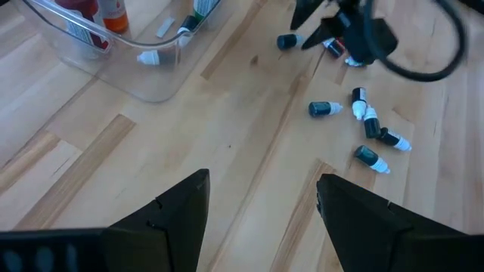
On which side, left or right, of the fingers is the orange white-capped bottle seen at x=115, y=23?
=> It's left for the orange white-capped bottle seen at x=115, y=23.
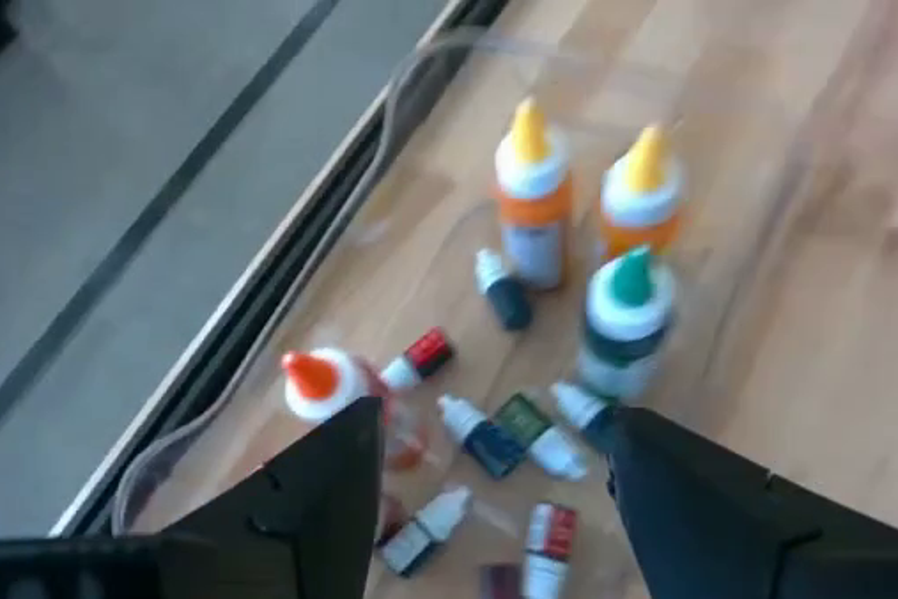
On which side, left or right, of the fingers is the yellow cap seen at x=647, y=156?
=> It's right for the yellow cap seen at x=647, y=156.
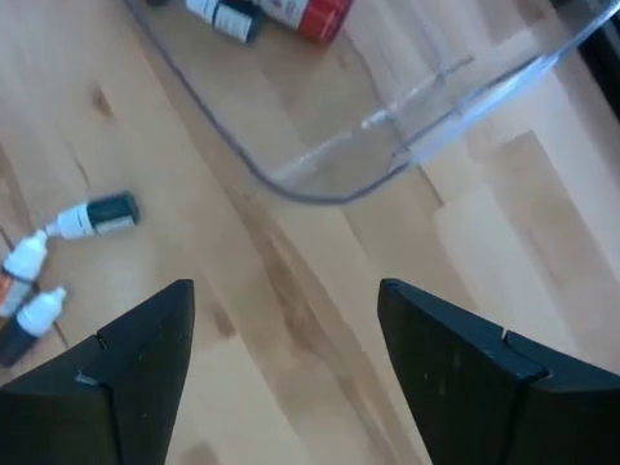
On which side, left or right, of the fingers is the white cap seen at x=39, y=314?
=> It's left for the white cap seen at x=39, y=314.
